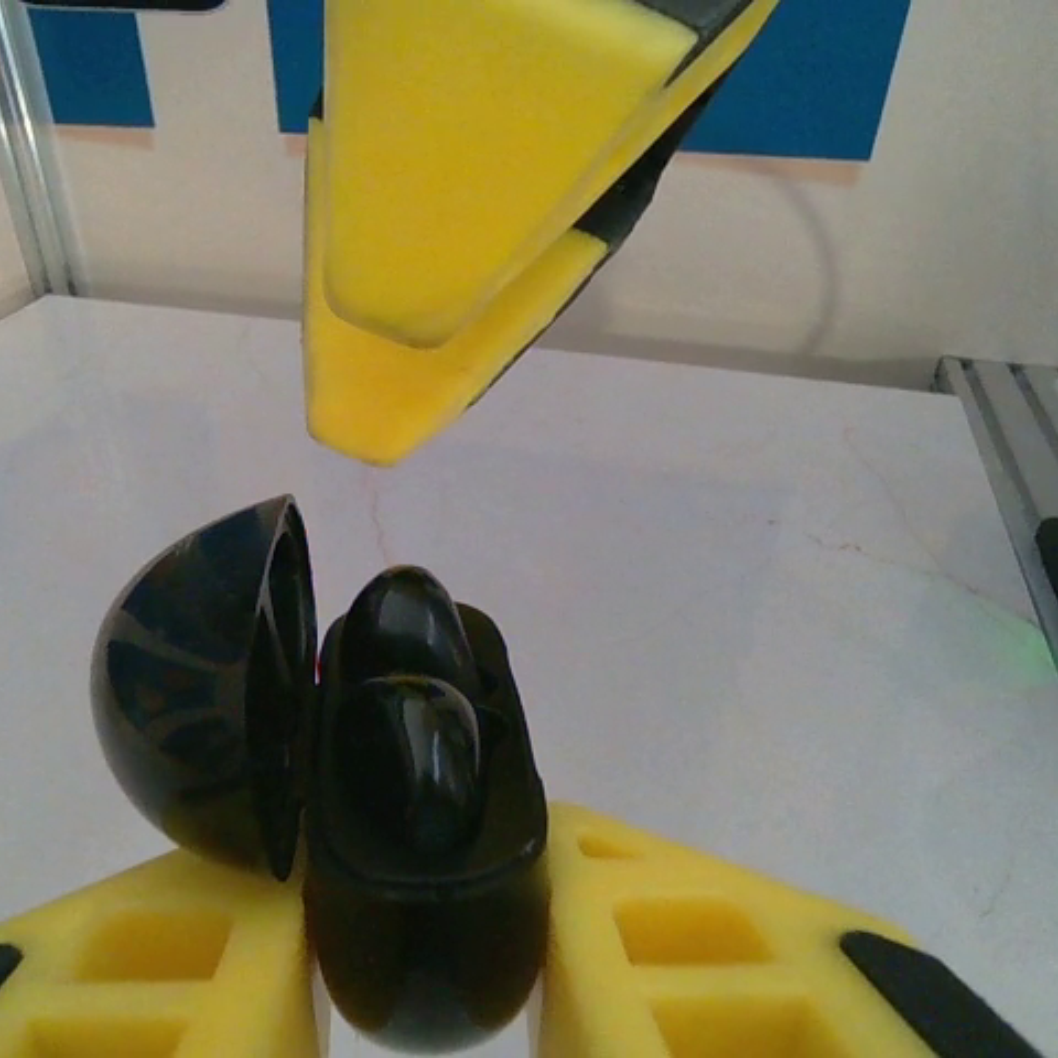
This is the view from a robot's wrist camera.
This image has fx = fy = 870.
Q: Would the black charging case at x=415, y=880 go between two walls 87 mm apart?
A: Yep
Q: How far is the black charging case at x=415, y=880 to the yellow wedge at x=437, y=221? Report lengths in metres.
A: Just about 0.062 m.
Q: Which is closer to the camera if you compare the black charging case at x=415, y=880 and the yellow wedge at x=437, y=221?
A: It's the black charging case.
